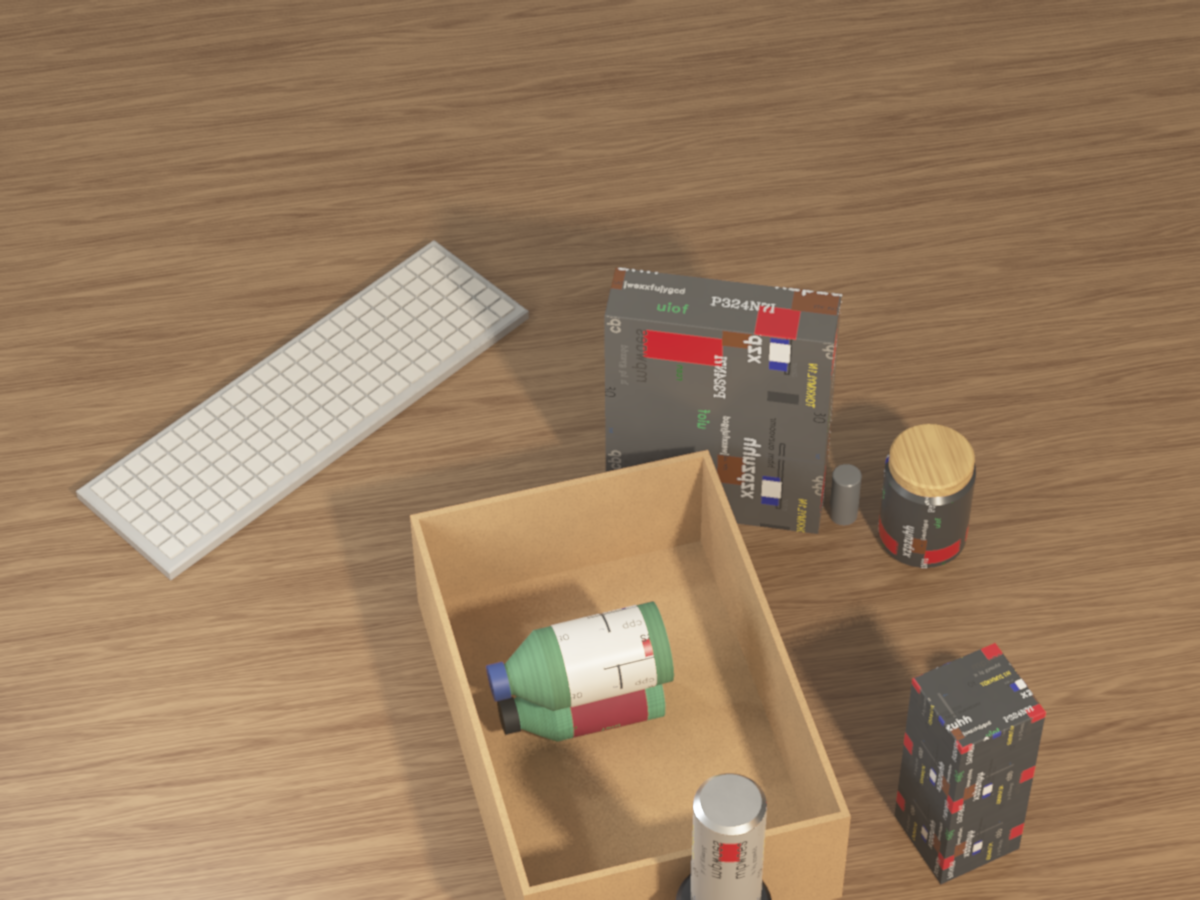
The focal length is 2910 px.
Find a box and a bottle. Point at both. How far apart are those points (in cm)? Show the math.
Box: at (725, 387), depth ≈ 243.8 cm
Bottle: at (587, 659), depth ≈ 233.2 cm
Gap across the image ≈ 24.9 cm
Depth gap = 243.8 − 233.2 = 10.6 cm
Total distance = √(gap across the image² + depth gap²) = √(24.9² + 10.6²) = 27.1 cm
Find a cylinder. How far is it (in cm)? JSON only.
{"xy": [845, 494], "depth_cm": 254.1}
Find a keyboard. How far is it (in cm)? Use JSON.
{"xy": [300, 409], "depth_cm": 264.3}
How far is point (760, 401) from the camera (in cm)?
244.4
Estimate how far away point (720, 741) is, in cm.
242.7
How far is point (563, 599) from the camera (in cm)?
252.2
